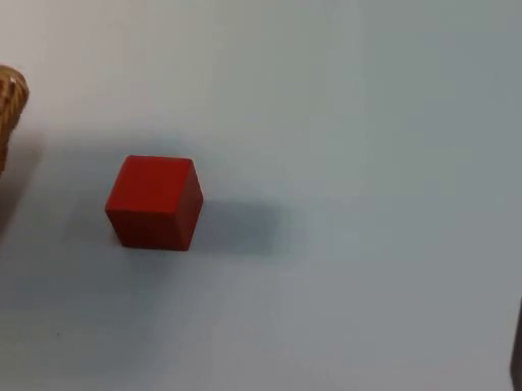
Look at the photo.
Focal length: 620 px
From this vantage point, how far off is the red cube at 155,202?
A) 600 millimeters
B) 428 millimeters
B

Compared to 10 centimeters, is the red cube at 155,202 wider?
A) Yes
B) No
B

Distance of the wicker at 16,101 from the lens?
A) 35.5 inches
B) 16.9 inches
B

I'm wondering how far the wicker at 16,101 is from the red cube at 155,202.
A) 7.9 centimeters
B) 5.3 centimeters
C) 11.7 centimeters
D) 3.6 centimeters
C

